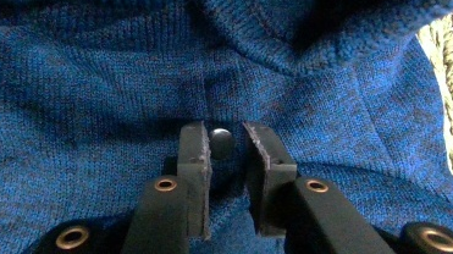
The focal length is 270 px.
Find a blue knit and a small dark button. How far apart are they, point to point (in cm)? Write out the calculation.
Blue knit: at (66, 103), depth: about 9.5 cm
Small dark button: at (221, 143), depth: about 10.2 cm
Offset in the image plane: about 5.8 cm
Depth offset = 10.2 - 9.5 = 0.7 cm
Distance = sqrt(offset in the image plane^2 + depth offset^2) = sqrt(5.8^2 + 0.7^2) = 5.8 cm
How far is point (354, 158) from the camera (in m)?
0.109
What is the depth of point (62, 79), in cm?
9.5
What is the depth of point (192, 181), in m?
0.077
